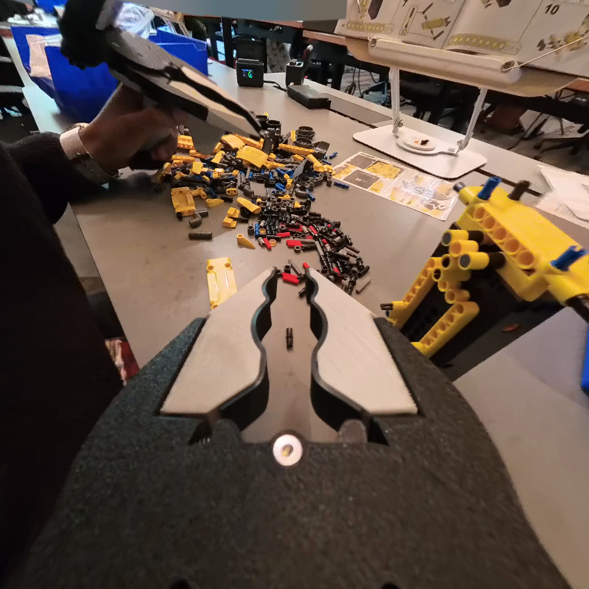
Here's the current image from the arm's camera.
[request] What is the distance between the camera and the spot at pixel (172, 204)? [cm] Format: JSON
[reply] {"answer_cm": 30.8}
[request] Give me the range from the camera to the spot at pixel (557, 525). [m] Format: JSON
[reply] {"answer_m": 0.136}
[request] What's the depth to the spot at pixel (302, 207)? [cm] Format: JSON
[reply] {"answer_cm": 31.1}
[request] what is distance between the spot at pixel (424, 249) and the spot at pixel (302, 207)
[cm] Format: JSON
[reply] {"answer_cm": 15.3}
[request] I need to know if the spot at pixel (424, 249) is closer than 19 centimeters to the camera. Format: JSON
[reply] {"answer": false}
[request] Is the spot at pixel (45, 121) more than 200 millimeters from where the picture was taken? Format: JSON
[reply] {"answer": true}
